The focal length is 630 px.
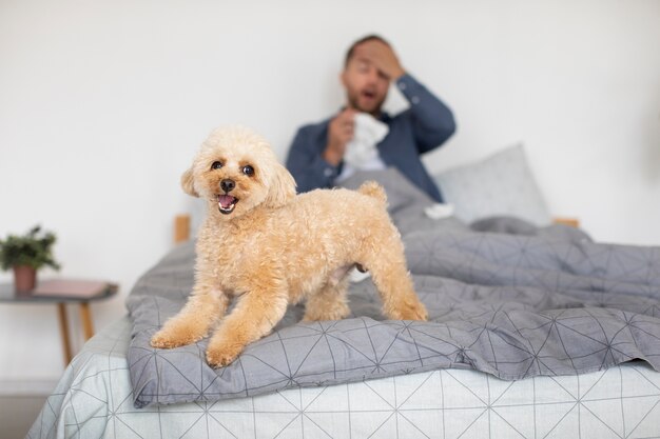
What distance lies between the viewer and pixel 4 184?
2.78 m

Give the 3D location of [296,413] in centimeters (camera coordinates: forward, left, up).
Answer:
(121, 6, -38)

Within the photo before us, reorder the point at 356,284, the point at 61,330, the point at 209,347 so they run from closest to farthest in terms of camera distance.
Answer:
the point at 209,347 < the point at 356,284 < the point at 61,330

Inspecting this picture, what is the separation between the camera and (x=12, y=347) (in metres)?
2.80

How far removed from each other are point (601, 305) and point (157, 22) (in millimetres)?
2223

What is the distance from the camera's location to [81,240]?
288cm

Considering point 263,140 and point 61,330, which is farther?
point 61,330

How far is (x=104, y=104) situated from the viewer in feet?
9.29

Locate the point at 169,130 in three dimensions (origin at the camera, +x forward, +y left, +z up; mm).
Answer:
(2895, 743, 414)

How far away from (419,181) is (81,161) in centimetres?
152

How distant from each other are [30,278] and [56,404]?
130 cm

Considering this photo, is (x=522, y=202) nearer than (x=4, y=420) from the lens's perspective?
No

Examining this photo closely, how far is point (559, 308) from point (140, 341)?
0.99 m

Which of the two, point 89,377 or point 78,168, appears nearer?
point 89,377

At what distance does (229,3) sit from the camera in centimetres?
288

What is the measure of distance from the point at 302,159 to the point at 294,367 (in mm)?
1597

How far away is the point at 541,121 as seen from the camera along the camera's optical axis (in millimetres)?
3070

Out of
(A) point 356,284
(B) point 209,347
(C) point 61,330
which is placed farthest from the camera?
(C) point 61,330

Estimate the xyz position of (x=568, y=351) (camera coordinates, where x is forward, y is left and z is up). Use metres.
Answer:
(1.29, -0.49, -0.27)

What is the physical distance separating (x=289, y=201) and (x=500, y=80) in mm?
2064

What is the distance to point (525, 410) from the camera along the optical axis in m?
1.25

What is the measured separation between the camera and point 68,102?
280 cm

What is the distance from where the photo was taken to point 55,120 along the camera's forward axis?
2.79 m
